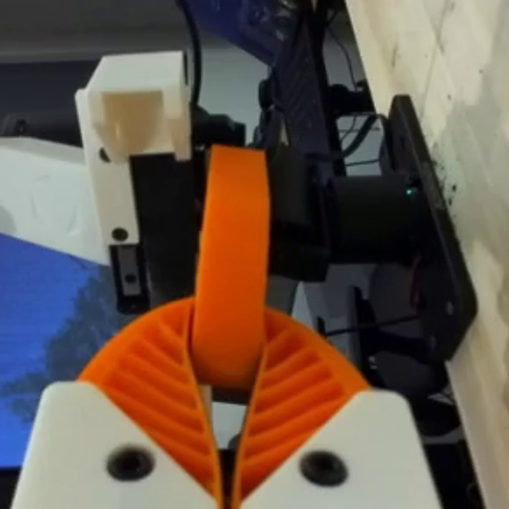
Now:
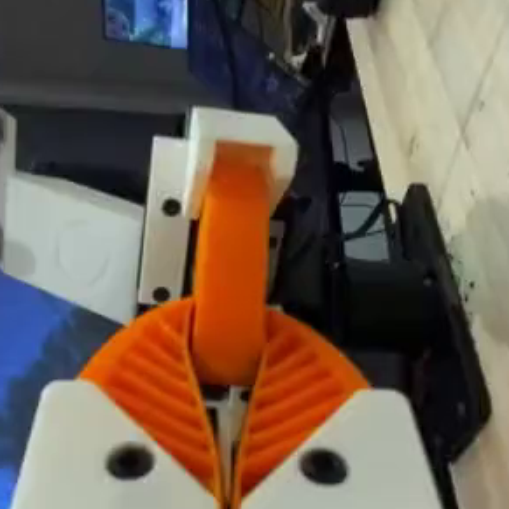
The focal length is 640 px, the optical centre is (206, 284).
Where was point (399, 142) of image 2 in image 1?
[383, 55]
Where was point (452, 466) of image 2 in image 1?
[448, 362]
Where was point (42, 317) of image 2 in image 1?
[69, 275]
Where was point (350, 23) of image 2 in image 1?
out of view
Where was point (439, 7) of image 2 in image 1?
out of view
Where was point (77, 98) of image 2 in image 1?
[76, 50]
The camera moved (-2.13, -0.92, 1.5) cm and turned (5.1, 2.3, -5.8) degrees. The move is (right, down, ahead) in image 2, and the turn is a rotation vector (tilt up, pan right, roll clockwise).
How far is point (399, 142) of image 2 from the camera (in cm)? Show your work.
In image 1: (383, 55)
Lens distortion: small
With the camera's turn undone = (383, 55) rotated by (-5.1, -2.3, 5.8) degrees = (370, 136)
Disparity in x = 370 − 399 = -29 px
Pixels from centre = 370 − 206 = 164 px
Depth = (focal length × move right − pixels from centre × move ahead) ÷ disparity = (640 × (-2.13) − 164 × 1.5) ÷ (-29) = (-1363.2 − 246) ÷ (-29) = -1609.2 ÷ (-29) = 55.5 cm
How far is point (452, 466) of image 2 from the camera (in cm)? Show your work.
In image 1: (448, 362)
Lens distortion: small
With the camera's turn undone = (448, 362) rotated by (-5.1, -2.3, 5.8) degrees = (411, 442)
Disparity in x = 411 − 452 = -41 px
Pixels from centre = 411 − 206 = 205 px
Depth = (focal length × move right − pixels from centre × move ahead) ÷ disparity = (640 × (-2.13) − 205 × 1.5) ÷ (-41) = (-1363.2 − 307.5) ÷ (-41) = -1670.7 ÷ (-41) = 40.7 cm
